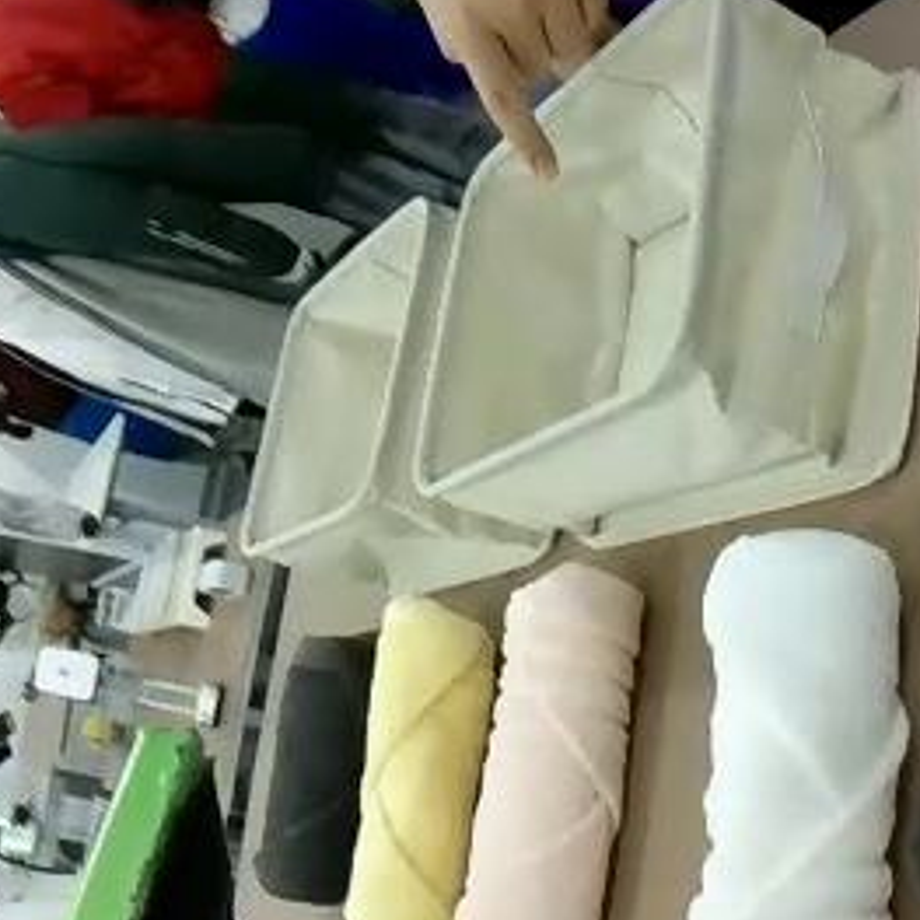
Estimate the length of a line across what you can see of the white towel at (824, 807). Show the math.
Real size ≈ 7.1 cm
Opposite edges: (708, 799), (893, 812)
Size in pixels = √((893 - 708)² + (812 - 799)²) = 185 px
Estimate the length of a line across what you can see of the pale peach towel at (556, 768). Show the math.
Real size ≈ 7.4 cm
Opposite edges: (486, 757), (624, 779)
Size in pixels = √((624 - 486)² + (779 - 757)²) = 140 px
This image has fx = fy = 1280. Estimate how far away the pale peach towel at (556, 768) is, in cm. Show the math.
Distance from the camera = focal length × real size / size in pixels = 1280 × 7.4 / 140 = 67.7 cm
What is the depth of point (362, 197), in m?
2.604
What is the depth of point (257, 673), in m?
2.038
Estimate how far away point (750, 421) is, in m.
0.522
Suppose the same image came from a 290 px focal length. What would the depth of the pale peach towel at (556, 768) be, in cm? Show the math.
Distance from the camera = focal length × real size / size in pixels = 290 × 7.4 / 140 = 15.3 cm
